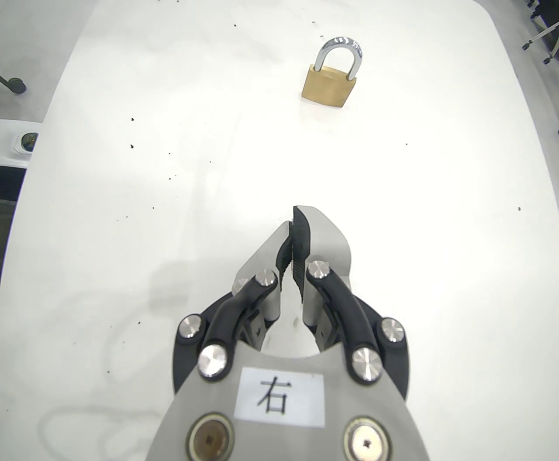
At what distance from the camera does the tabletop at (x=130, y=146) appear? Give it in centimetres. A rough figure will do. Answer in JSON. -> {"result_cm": 18}
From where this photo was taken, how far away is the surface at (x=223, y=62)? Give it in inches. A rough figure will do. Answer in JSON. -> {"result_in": 8}
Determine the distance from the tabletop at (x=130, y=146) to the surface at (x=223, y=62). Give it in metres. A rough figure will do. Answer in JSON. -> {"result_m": 0.13}
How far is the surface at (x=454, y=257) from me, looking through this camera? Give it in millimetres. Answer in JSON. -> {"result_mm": 193}
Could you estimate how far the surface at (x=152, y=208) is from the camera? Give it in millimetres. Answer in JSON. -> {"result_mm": 170}
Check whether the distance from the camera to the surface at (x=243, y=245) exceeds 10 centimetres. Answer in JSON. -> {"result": true}
